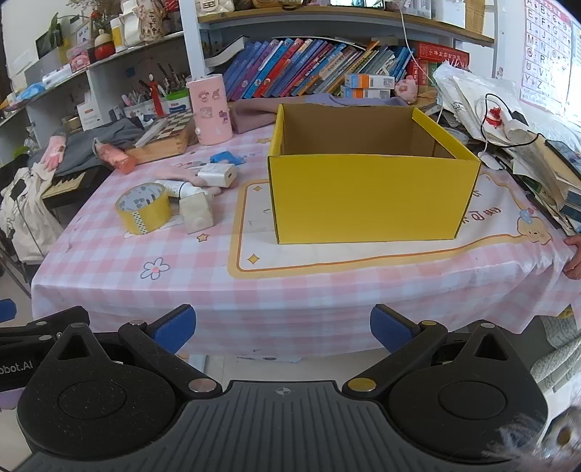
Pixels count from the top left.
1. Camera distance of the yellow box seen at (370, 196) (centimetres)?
about 27.6 centimetres
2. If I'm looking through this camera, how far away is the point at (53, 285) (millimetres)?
about 304 millimetres
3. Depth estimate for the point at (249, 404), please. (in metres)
about 0.051 metres
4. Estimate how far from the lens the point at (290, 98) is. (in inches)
about 25.8 inches
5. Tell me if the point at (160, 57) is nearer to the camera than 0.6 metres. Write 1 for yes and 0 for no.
0
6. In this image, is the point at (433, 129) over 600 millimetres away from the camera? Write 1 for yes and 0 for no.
0
